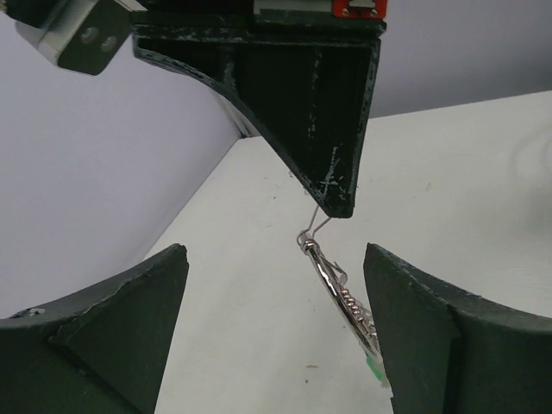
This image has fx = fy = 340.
Point (x=309, y=39) is at a depth of 13.3 centimetres.
The direct distance between point (x=64, y=338) and point (x=309, y=384) works out to 34.9 centimetres.
In the depth comparison of point (x=64, y=338) and point (x=428, y=174), the closer one is point (x=64, y=338).
The depth of point (x=309, y=384) is 36.4 centimetres.
In camera coordinates, point (x=332, y=158) has a depth of 15.9 centimetres.
Seen from the camera, point (x=225, y=138) lies at a depth of 92.8 centimetres.
The straight-line distance between point (x=241, y=53) and point (x=428, y=174) is 43.1 centimetres.
Straight-line distance, point (x=309, y=39) to point (x=225, y=138): 82.0 centimetres.
